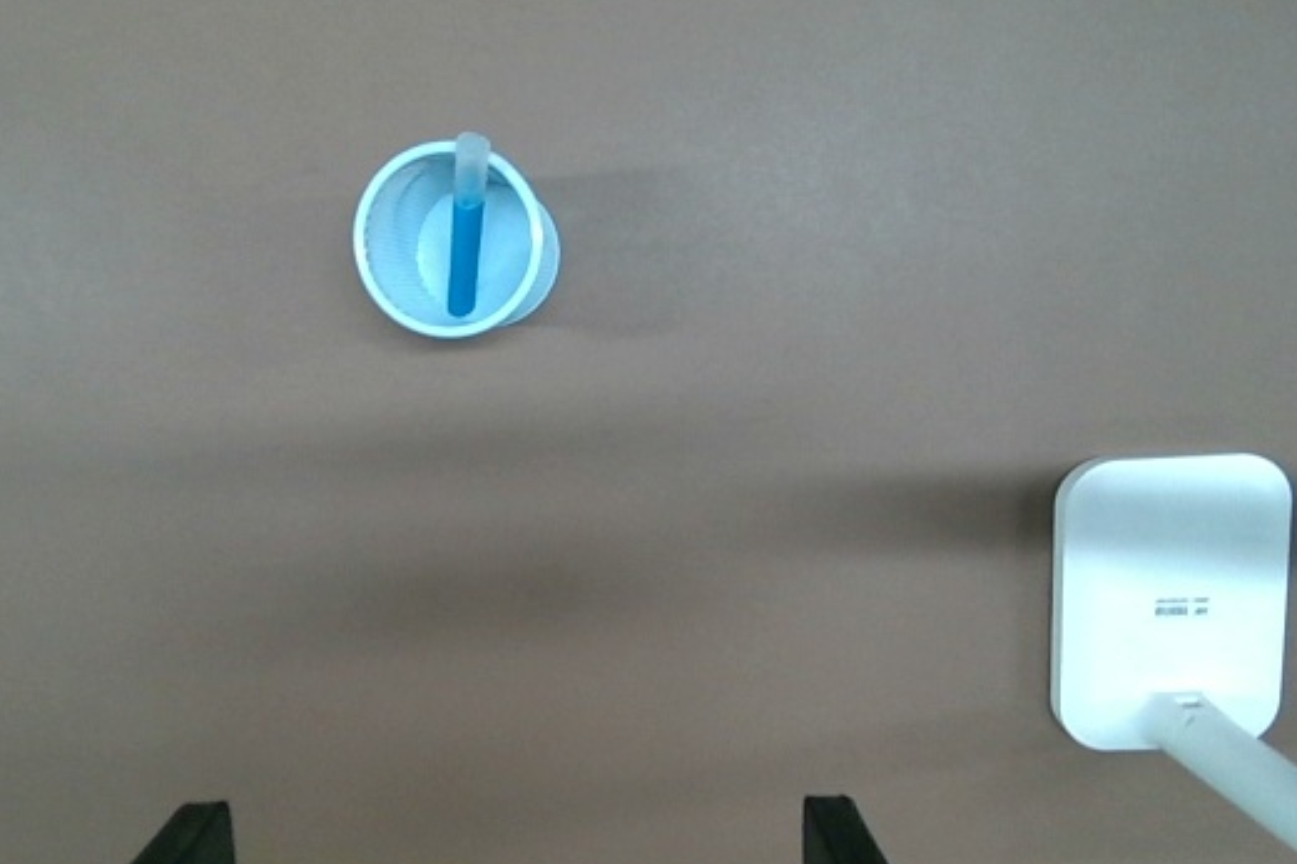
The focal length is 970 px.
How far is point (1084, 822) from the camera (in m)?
0.575
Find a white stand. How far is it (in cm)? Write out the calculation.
Pixel: (1171, 546)
Edge pixels: (1063, 726), (1281, 671)
Size in pixels = sqrt((1281 - 1063)**2 + (726 - 671)**2) = 225 px
Actual size ~ 11.9 cm
Distance from the camera = focal length * actual size / size in pixels = 970 * 11.9 / 225 = 51.3 cm
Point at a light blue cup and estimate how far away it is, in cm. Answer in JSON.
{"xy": [404, 212], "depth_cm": 49.6}
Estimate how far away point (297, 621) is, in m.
0.593
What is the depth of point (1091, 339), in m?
0.525
